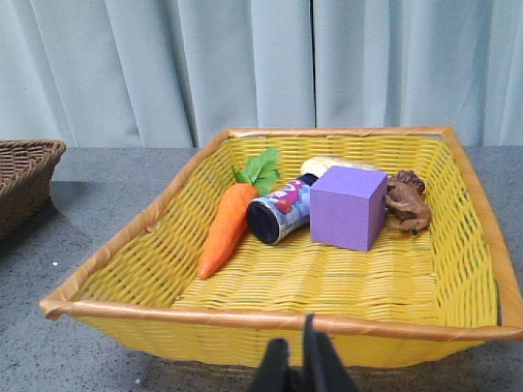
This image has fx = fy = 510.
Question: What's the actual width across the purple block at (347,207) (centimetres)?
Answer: About 7.5 centimetres

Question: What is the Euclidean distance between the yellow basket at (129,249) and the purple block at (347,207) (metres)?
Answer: About 0.197 metres

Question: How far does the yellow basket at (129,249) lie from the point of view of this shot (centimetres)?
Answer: About 41.2 centimetres

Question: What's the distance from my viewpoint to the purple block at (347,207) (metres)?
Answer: About 0.473 metres

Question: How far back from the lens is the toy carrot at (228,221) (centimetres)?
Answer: About 49.7 centimetres

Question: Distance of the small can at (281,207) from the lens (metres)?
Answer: About 0.494 metres

